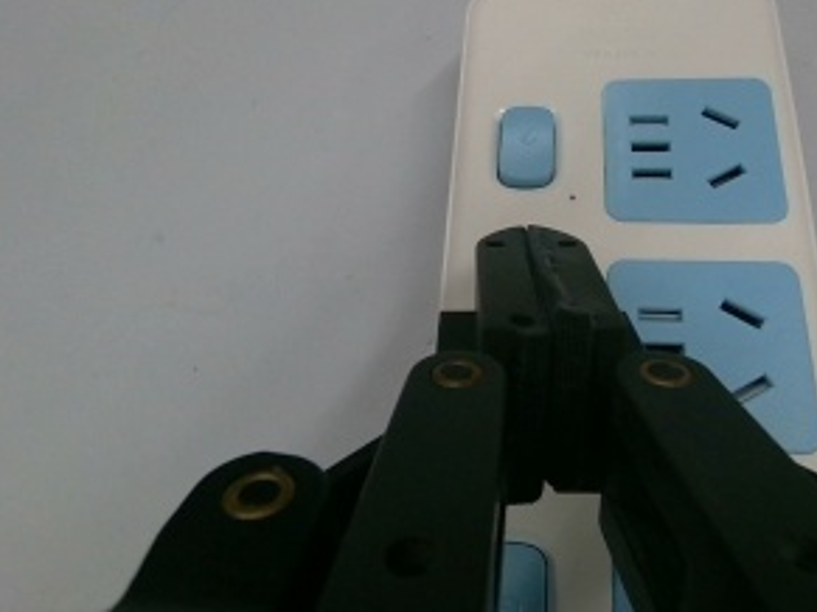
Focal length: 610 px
In reality, the blue rocker switch at (526, 122) is 0.4 in wide.
Measured from the camera, the power strip is 4.9 in away.
Along the camera's viewing axis, the blue rocker switch at (526, 122) is 5.0 in out.
